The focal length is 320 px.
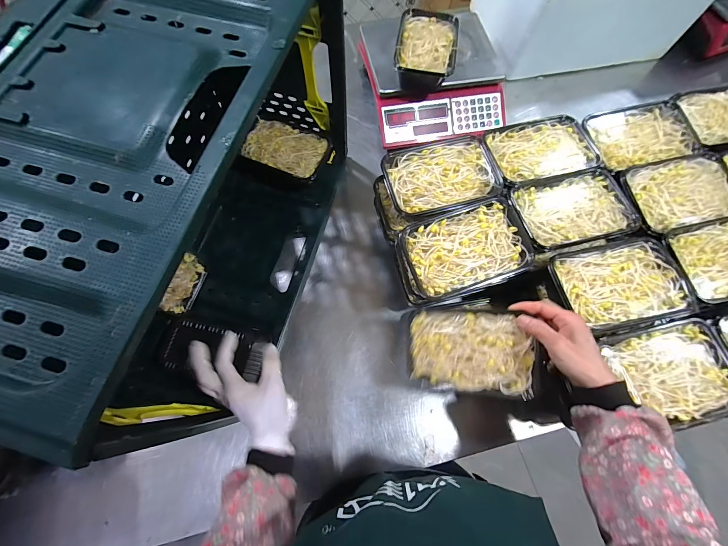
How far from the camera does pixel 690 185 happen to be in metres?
0.52

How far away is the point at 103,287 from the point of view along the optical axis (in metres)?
0.23

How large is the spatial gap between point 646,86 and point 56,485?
1606 millimetres

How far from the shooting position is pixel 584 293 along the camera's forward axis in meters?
0.46

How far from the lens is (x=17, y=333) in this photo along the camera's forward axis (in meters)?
0.23

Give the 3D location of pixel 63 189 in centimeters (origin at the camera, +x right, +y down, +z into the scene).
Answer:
(-25.7, -7.1, 27.4)

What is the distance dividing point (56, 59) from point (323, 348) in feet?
1.69

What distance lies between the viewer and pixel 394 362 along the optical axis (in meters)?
0.60

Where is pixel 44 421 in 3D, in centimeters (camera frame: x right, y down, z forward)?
(-20.5, 9.5, 20.6)

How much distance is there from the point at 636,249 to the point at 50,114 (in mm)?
739

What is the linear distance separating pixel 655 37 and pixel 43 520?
163.8cm

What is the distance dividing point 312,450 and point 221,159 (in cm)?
48.7

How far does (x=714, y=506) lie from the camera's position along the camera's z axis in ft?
4.21

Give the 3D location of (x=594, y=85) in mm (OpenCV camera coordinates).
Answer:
(639, -521, 890)

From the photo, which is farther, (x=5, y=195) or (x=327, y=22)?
(x=327, y=22)

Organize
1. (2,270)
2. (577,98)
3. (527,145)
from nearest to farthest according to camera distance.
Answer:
(2,270)
(527,145)
(577,98)

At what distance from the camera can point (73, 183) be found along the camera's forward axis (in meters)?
0.28

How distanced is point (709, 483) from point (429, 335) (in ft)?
5.54

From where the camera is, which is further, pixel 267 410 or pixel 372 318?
pixel 372 318

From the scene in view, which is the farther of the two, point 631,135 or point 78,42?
point 631,135

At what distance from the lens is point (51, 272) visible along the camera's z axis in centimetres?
23.8

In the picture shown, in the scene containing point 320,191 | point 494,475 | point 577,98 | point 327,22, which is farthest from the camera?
point 494,475

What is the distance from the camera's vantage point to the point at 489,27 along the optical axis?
2.822 ft
